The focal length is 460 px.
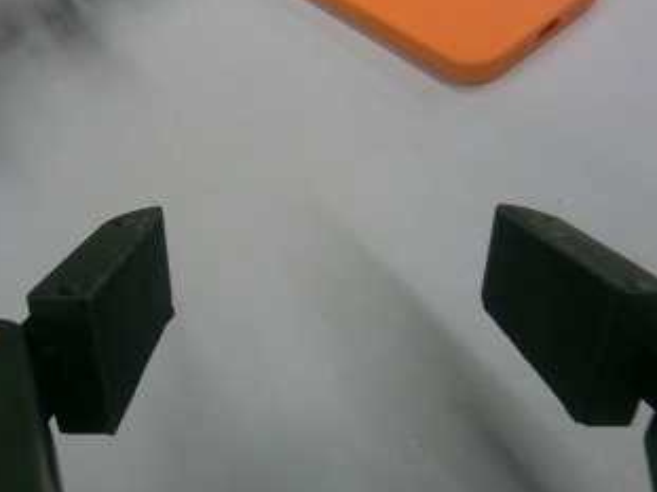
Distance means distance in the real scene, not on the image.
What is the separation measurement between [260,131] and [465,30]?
0.092 metres

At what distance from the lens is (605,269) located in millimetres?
76

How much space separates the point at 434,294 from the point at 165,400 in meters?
0.092

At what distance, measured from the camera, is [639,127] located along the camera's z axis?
0.160m

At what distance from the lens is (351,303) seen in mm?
149

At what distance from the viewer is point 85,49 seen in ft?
0.869

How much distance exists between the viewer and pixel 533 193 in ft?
0.512

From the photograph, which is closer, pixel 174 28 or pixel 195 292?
pixel 195 292

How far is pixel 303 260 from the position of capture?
0.160 meters

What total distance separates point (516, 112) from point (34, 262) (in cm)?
20.3

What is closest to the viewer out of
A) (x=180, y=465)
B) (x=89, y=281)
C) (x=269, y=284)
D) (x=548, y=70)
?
(x=89, y=281)

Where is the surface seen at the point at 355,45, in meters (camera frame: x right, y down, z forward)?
(0.012, -0.092, 0.212)

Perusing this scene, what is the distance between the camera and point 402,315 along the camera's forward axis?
0.144m

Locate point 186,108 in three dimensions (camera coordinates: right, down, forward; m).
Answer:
(-0.068, -0.066, 0.216)

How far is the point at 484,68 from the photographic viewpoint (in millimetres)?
178

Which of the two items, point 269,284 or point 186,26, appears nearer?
point 269,284

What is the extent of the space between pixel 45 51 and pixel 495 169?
0.911ft

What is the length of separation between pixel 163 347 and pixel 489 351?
10.4cm

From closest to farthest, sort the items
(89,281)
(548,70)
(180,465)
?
(89,281)
(180,465)
(548,70)

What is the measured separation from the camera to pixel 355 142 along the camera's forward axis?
183 millimetres

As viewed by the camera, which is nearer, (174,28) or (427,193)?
(427,193)

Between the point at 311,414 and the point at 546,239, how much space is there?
8.2 centimetres

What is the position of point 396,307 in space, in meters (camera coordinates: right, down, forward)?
(0.021, 0.019, 0.145)
